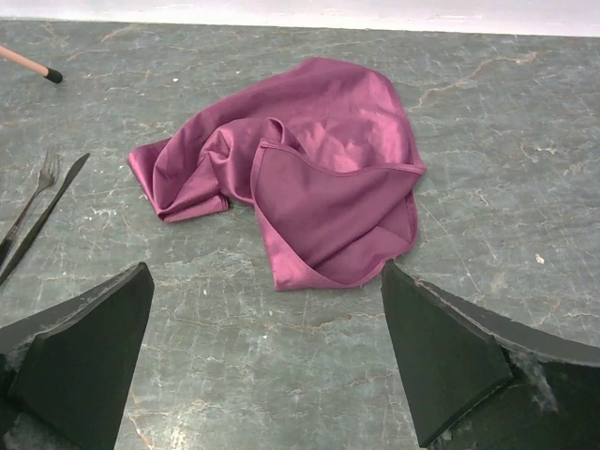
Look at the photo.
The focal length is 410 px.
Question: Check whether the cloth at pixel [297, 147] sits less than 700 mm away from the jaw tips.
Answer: Yes

